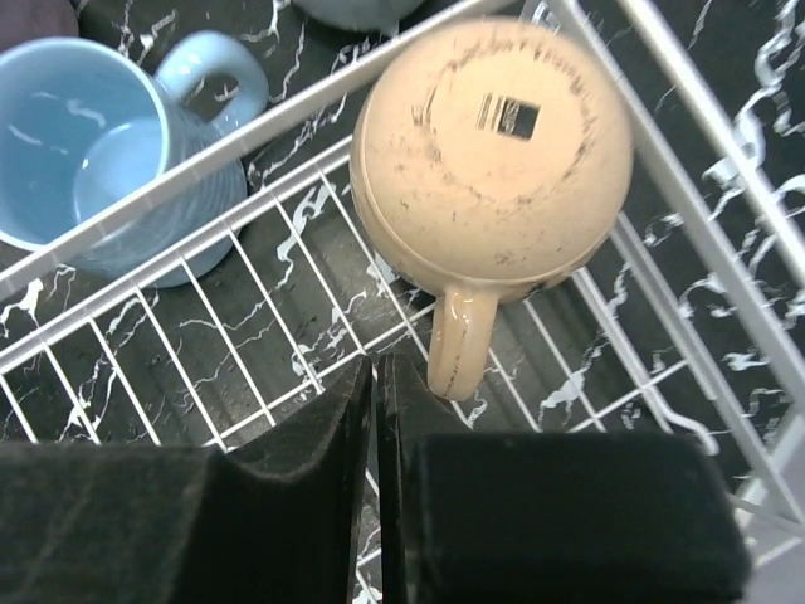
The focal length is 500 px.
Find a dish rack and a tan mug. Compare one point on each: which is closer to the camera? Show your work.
Dish rack: pixel (759, 506), depth: about 3.2 cm
Tan mug: pixel (491, 162), depth: about 14.5 cm
Comparison: 3.2 < 14.5
Closer: dish rack
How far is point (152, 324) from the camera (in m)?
0.280
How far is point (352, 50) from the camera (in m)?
0.288
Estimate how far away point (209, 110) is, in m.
0.287
